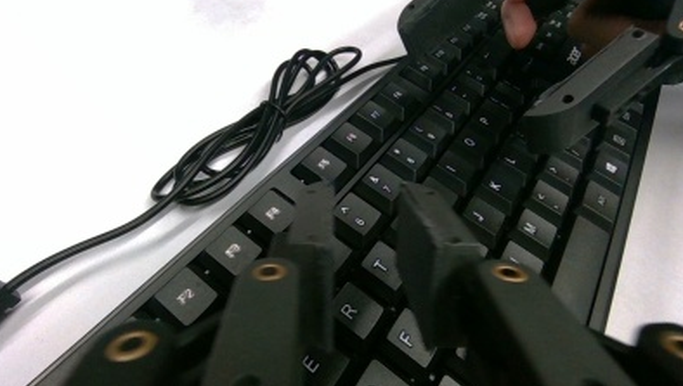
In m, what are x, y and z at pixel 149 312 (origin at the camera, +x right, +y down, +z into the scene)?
(-0.055, 0.034, 0.105)

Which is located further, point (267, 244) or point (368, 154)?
point (368, 154)

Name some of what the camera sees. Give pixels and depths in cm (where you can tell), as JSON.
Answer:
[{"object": "coiled cable", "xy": [252, 128]}, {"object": "keyboard", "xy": [451, 128], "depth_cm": 16.9}]

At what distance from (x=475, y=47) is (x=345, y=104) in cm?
8.6

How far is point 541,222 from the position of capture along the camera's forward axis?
0.147 meters

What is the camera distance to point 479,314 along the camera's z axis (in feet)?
0.216

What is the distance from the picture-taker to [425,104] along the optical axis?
0.179 meters

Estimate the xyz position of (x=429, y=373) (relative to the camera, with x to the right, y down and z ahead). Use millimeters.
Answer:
(25, 52, 109)

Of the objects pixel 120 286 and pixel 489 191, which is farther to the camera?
pixel 489 191

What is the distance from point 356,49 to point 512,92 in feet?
0.278

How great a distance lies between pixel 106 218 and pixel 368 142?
0.105 m

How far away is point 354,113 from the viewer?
167mm

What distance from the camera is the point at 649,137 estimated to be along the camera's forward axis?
0.660 ft

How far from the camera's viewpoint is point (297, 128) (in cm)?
18.2

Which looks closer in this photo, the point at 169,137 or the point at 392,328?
the point at 392,328

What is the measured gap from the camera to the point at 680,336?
0.056 meters

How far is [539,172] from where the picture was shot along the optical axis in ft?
0.542

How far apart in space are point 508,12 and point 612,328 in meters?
0.143
